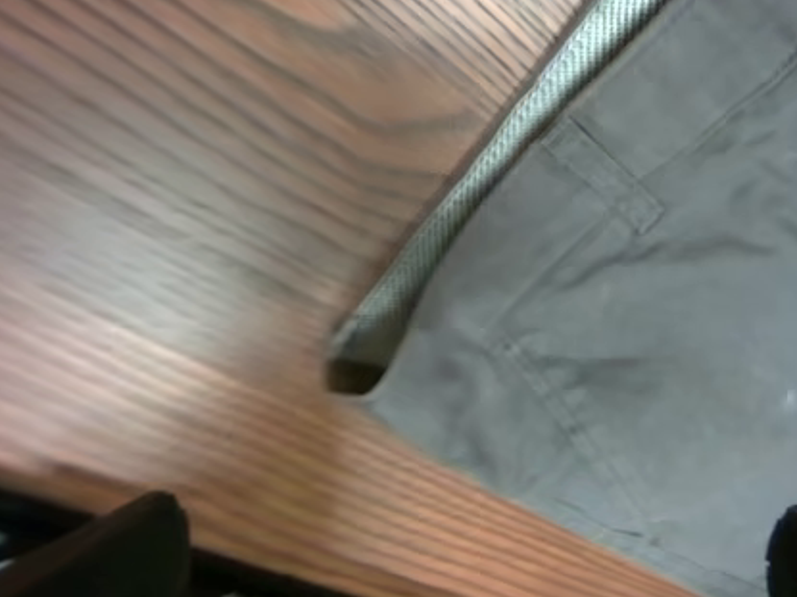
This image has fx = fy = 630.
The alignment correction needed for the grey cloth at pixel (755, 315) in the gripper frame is 108 mm to the right and 39 mm down.
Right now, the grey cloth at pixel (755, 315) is 188 mm from the gripper tips.
